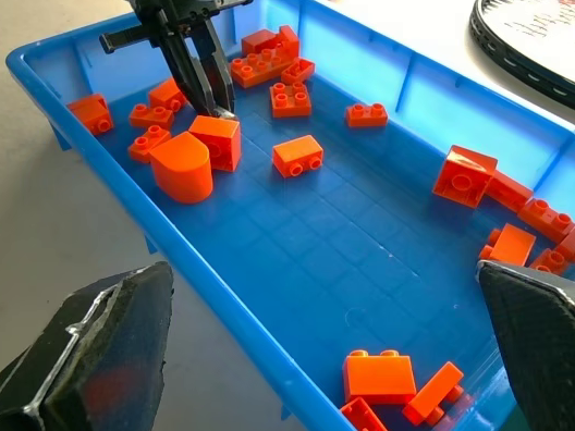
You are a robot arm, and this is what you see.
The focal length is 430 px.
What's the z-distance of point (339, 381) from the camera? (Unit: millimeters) Approx. 209 mm.
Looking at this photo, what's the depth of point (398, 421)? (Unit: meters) Approx. 0.195 m.
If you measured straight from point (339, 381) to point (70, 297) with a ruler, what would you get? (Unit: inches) Approx. 6.5 in.
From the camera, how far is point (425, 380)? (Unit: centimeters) Approx. 21.0 cm.
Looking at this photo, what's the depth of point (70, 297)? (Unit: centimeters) Approx. 7.2 cm.
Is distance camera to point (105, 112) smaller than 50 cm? Yes.
